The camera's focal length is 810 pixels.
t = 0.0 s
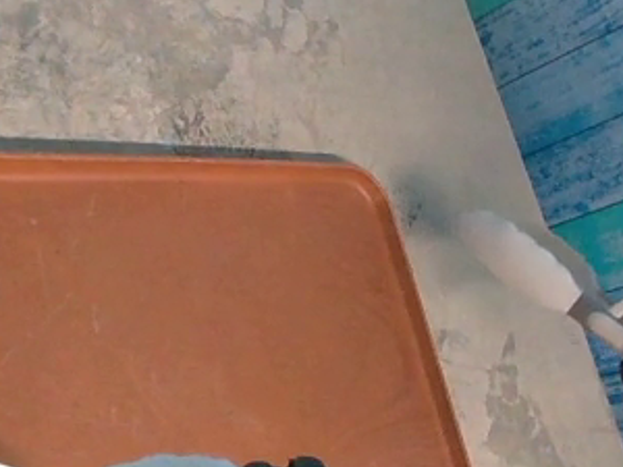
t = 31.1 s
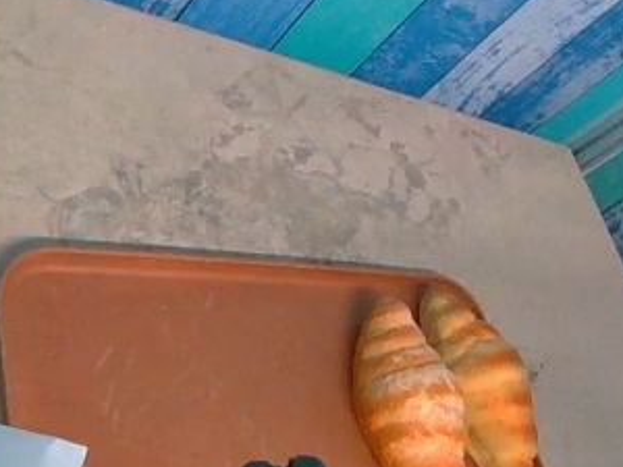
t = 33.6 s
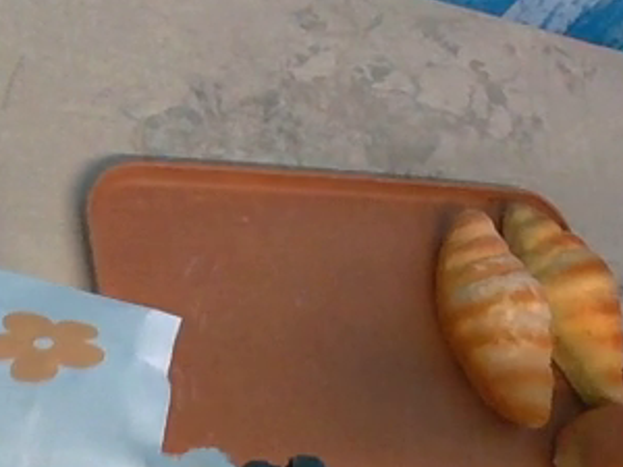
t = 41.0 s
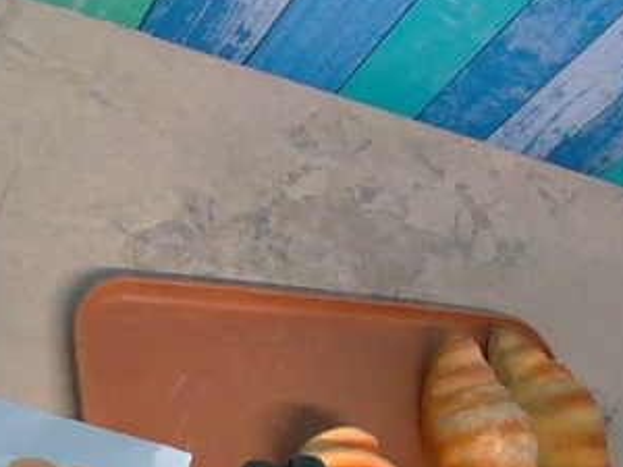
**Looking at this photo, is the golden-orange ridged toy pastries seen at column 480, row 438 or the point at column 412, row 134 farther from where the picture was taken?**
The point at column 412, row 134

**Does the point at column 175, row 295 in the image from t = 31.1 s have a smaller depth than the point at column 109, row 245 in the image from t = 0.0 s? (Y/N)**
N

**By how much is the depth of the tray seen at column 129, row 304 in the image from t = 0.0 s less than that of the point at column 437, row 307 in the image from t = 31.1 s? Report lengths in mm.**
192 mm

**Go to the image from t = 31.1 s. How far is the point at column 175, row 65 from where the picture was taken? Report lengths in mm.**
About 574 mm

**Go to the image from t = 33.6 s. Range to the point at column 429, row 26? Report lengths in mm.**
About 681 mm

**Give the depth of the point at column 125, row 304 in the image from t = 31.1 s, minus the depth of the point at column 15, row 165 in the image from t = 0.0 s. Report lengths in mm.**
81 mm

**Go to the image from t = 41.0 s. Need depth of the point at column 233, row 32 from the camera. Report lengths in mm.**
About 620 mm

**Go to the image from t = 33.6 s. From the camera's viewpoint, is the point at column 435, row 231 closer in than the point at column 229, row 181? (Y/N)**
N

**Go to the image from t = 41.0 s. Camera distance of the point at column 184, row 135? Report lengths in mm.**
About 536 mm

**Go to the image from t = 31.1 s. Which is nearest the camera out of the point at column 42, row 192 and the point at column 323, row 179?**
The point at column 42, row 192

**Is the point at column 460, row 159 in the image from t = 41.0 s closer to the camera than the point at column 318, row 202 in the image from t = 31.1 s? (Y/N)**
N

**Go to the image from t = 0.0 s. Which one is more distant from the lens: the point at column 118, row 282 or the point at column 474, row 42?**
The point at column 474, row 42

